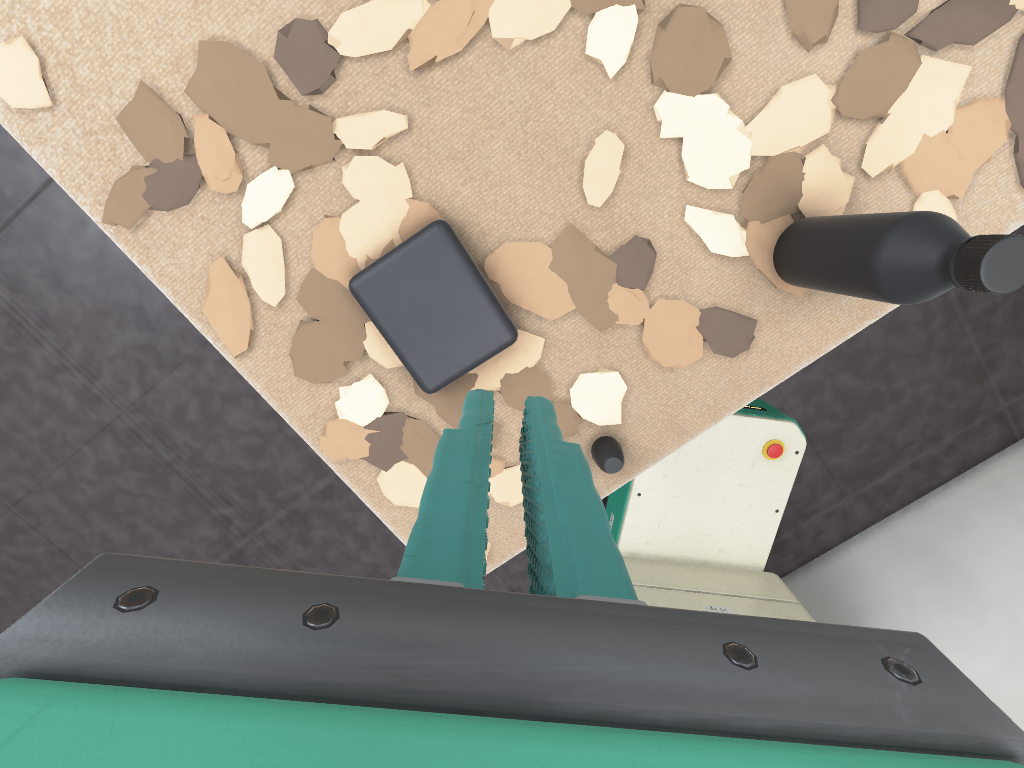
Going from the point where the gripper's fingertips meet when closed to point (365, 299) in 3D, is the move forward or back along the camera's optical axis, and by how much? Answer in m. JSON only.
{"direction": "forward", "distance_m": 0.194}

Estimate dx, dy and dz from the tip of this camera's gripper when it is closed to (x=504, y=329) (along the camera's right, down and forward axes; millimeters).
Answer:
(-4, -61, 203)

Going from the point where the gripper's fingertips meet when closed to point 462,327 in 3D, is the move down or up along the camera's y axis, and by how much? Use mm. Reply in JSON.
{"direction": "up", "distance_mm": 62}

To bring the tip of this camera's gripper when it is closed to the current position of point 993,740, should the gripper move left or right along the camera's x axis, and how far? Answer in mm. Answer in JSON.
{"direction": "right", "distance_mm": 63}

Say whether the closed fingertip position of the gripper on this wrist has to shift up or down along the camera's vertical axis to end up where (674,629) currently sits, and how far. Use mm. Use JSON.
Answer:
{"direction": "down", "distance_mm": 21}

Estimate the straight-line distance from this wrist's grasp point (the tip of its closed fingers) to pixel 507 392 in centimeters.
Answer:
24.6

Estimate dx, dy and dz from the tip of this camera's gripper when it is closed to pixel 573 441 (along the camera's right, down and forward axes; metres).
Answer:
(0.061, 0.040, 0.264)

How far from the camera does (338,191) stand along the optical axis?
40.3 centimetres

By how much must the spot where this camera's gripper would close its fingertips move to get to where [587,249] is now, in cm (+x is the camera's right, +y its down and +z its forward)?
(6.6, -12.9, 21.0)

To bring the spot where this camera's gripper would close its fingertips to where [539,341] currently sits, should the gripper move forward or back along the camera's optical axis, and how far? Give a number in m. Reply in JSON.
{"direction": "forward", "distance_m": 0.233}

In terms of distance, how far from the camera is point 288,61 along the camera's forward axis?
37.3 cm

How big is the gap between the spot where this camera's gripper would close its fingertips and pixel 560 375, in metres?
0.25

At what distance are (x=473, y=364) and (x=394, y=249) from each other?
11.3cm

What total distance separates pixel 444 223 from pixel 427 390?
0.14 m

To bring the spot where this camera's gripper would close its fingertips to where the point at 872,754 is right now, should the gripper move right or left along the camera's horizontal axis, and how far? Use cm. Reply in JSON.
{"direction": "right", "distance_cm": 4.5}

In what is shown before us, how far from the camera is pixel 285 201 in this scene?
40.2cm

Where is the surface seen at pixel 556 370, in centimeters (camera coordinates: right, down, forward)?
(4.1, -1.2, 45.1)

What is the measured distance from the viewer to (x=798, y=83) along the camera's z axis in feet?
1.26

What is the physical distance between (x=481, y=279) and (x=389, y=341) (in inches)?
3.68

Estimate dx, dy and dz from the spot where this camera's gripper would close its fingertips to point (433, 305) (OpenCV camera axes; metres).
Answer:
(-0.062, -0.080, 0.196)
